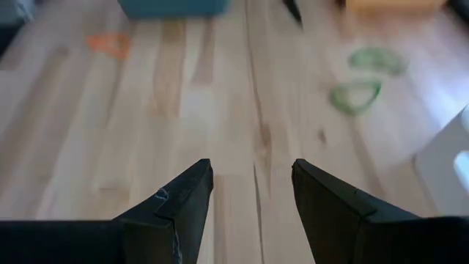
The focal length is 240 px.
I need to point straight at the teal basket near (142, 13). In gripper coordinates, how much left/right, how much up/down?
Left by 16.0 cm / up by 9.8 cm
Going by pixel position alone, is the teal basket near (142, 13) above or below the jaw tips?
Above
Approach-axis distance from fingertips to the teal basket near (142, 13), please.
33.3 cm
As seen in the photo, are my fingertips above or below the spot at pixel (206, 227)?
Above
